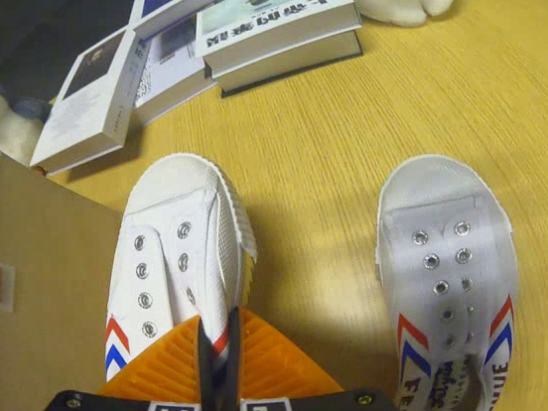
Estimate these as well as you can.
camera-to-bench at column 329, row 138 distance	28.5 centimetres
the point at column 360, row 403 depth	7.2 centimetres
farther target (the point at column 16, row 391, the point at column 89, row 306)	the point at column 89, row 306
